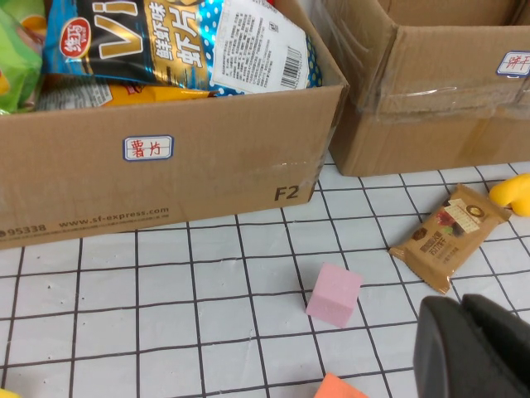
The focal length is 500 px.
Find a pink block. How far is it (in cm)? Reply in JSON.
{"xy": [335, 293], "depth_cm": 40.3}
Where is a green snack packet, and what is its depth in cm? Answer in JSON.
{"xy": [21, 49], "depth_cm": 31.7}
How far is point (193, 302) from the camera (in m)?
0.42
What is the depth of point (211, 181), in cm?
43.9
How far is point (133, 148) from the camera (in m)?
0.38
